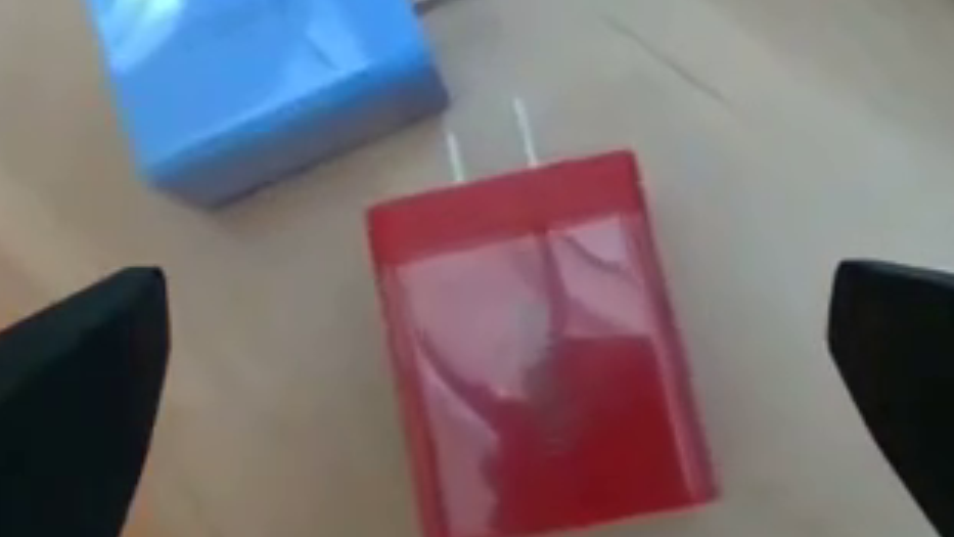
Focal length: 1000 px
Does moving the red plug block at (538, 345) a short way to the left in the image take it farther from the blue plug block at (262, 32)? no
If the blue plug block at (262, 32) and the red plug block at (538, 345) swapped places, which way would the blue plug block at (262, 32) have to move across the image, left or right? right
